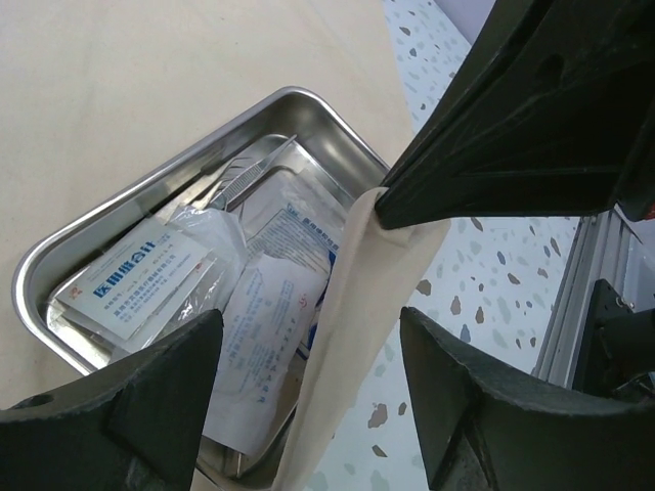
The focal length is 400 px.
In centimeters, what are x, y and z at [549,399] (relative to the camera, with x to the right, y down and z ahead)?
(3.6, 2.6, 6.7)

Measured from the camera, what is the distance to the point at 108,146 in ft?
0.813

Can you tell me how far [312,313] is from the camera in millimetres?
256

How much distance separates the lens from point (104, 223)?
0.661ft

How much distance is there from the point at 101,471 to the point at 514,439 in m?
0.069

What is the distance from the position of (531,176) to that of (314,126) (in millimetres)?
218

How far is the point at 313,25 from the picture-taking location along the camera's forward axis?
0.419m

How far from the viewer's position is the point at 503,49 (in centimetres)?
10.9

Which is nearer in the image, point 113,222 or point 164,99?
point 113,222

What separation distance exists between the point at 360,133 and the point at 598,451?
0.364 metres

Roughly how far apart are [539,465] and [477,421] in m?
0.019

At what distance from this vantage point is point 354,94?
406 millimetres

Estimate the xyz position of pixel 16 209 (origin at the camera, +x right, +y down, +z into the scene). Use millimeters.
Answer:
(-167, -21, 208)

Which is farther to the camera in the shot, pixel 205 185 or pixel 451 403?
pixel 205 185

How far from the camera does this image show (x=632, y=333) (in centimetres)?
42.2

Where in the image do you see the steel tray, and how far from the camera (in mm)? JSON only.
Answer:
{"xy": [317, 106], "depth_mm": 307}

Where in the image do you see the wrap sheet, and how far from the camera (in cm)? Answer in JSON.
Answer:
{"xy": [352, 297], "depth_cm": 16.1}

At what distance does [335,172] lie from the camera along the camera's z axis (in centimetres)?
34.0

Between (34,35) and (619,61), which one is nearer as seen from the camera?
(619,61)
